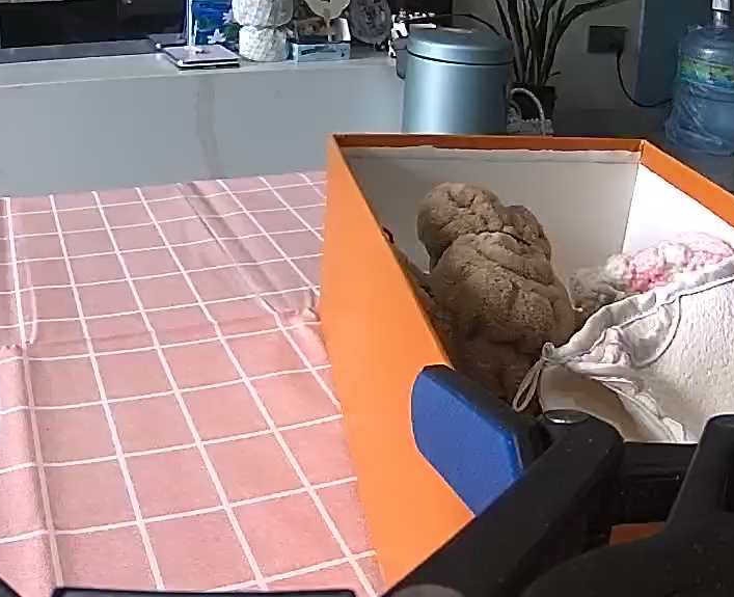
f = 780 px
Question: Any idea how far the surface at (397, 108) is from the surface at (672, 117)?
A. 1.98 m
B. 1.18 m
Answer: B. 1.18 m

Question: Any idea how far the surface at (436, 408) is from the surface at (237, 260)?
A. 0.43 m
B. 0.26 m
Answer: A. 0.43 m

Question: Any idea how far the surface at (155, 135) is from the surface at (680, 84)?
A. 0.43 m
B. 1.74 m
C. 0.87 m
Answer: B. 1.74 m

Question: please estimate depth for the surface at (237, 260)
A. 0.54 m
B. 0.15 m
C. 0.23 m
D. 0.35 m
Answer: A. 0.54 m

